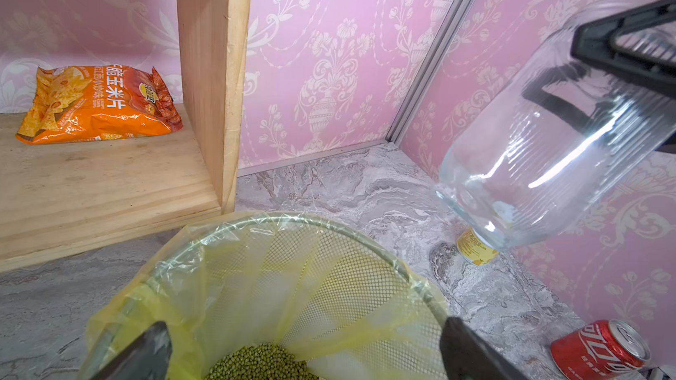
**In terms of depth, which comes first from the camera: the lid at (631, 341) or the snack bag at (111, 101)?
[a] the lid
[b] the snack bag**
[b]

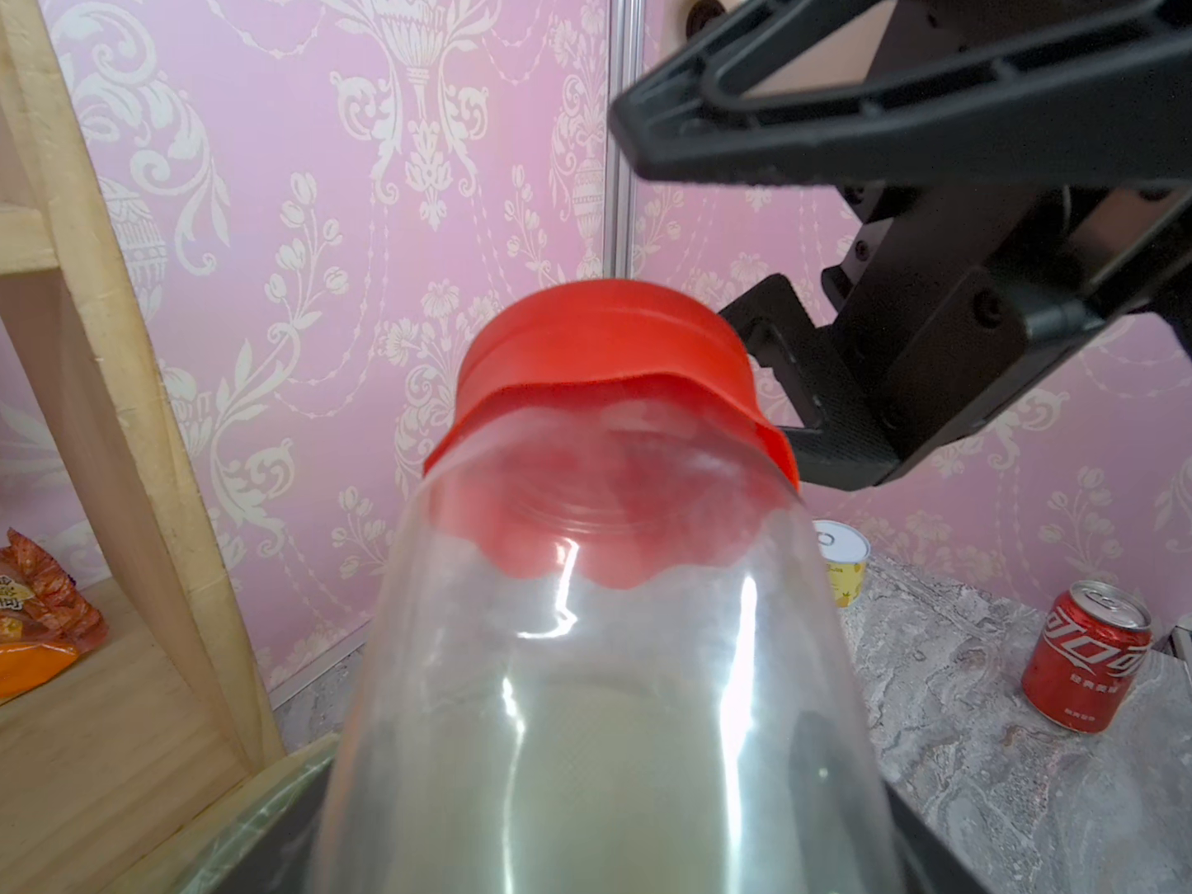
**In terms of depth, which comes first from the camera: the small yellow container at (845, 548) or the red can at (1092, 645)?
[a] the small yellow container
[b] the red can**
[b]

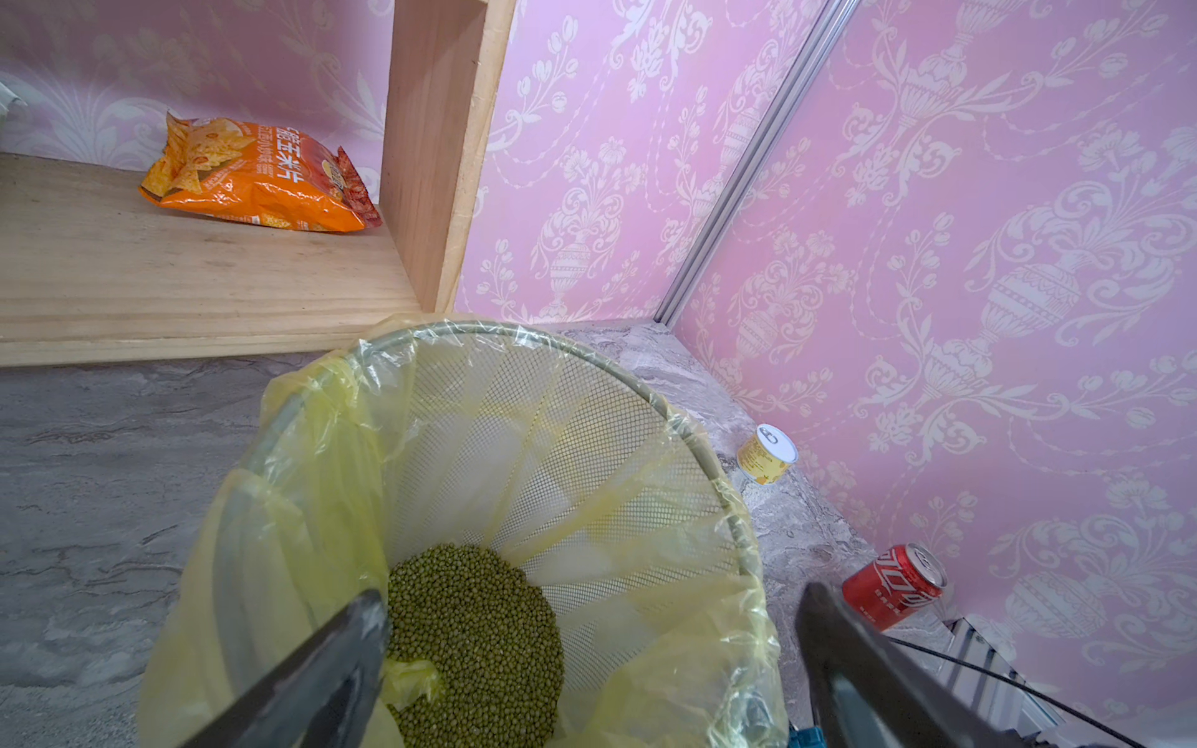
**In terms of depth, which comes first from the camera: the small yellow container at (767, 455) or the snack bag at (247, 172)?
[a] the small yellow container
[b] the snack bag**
[b]

